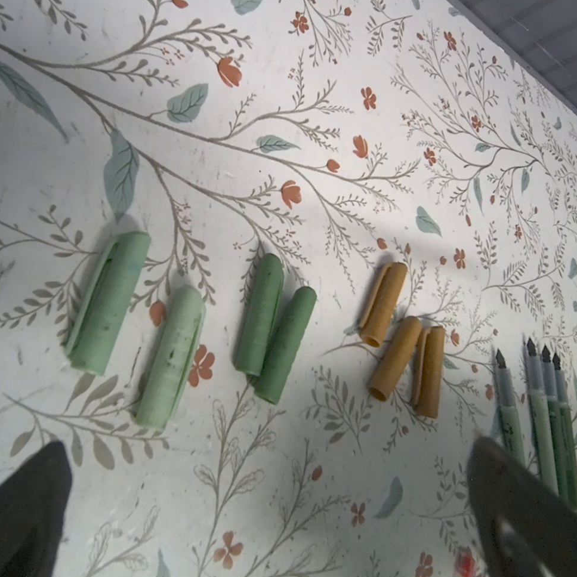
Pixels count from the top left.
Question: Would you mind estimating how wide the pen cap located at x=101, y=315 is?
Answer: 1.9 cm

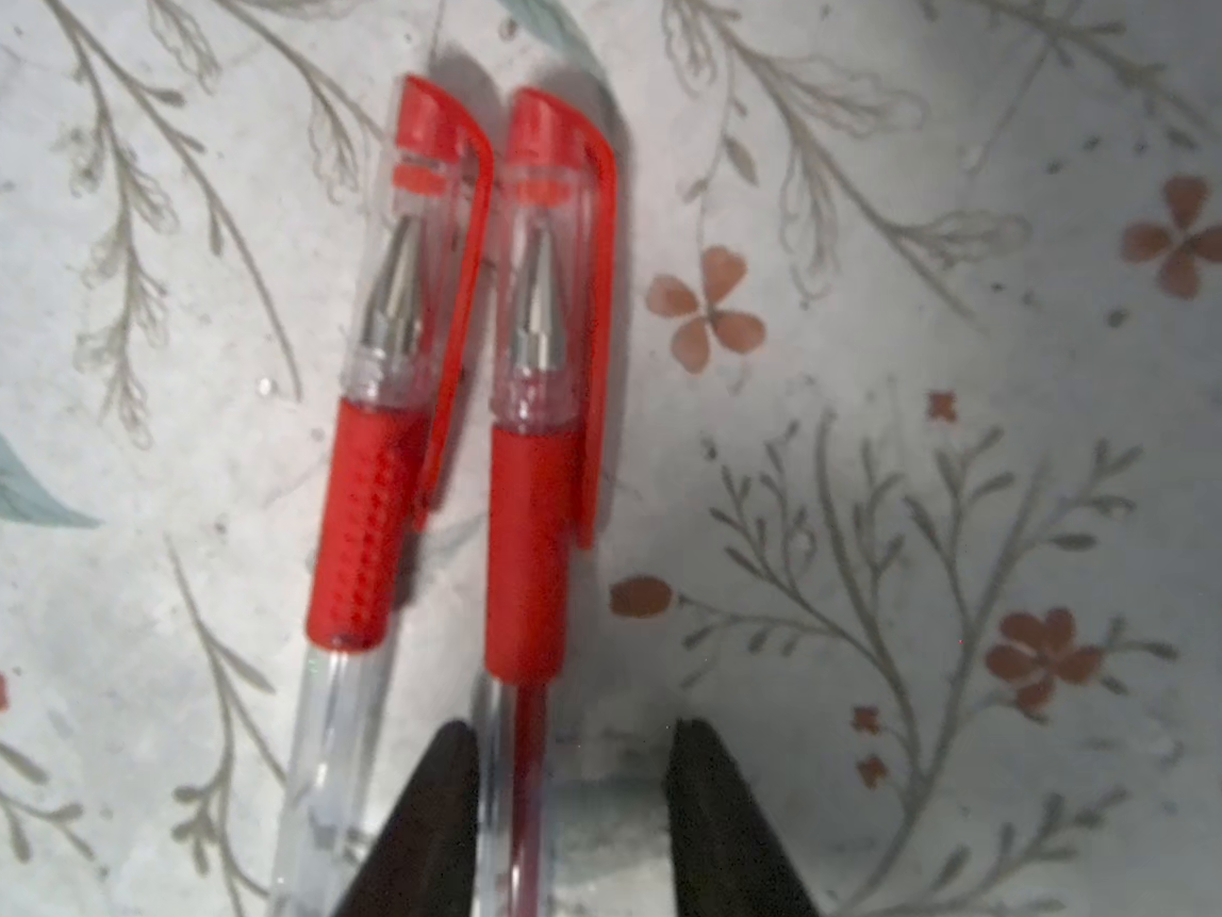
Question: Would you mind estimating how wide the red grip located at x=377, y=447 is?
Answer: 1.0 cm

